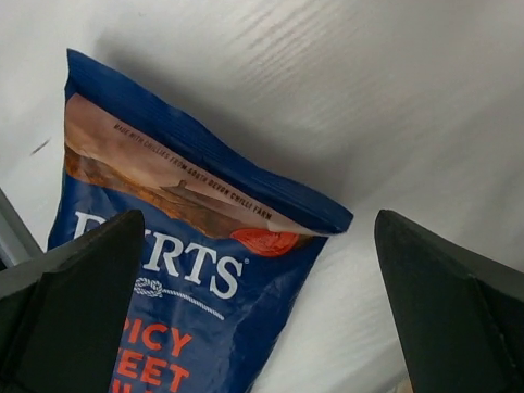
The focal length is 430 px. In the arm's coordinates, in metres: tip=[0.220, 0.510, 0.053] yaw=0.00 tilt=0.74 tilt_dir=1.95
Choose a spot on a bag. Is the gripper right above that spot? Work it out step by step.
Bag: at (237, 235)
Where the gripper would land: (268, 209)
Offset right in the image ≈ -0.016 m
Offset up in the image ≈ -0.016 m
Image right, in the arm's axes = (cos(yaw), sin(yaw)) = (cos(0.00), sin(0.00)) = (1.000, 0.000)
Image up, in the arm's axes = (-sin(yaw), cos(yaw)) = (0.000, 1.000)
Move = offset right × image right + offset up × image up = -0.016 × (1.000, 0.000) + (-0.016) × (0.000, 1.000) = (-0.016, -0.016) m
Goal = tip + move = (0.220, 0.510) + (-0.016, -0.016) = (0.204, 0.494) m
Distance to move = √((-0.016)² + (-0.016)²) = 0.023 m
Lined up (within 0.02 m)? 0.023 ≥ 0.02, so no
